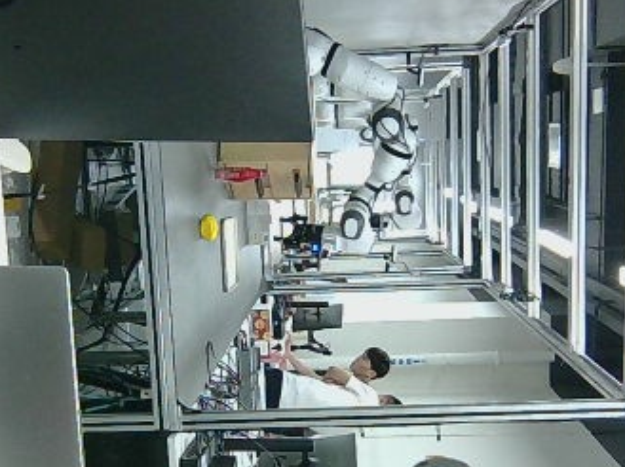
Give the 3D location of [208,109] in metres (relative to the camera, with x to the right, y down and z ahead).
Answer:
(-0.099, -0.117, 0.846)

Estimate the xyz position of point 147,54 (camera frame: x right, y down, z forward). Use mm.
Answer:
(-142, -153, 770)

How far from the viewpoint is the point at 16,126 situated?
88.6 centimetres

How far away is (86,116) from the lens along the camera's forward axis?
86.5 centimetres

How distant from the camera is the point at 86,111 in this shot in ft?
2.804

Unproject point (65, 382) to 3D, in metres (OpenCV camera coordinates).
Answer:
(-0.233, 0.140, 0.817)

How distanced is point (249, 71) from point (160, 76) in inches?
3.22

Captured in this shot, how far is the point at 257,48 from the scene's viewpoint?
75.9cm

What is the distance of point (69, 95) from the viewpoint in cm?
83.2

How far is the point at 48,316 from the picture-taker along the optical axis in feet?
2.651

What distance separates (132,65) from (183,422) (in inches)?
48.87

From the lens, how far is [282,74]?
2.593 feet

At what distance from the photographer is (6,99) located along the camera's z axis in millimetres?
848

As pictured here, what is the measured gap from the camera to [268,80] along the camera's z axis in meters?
0.797
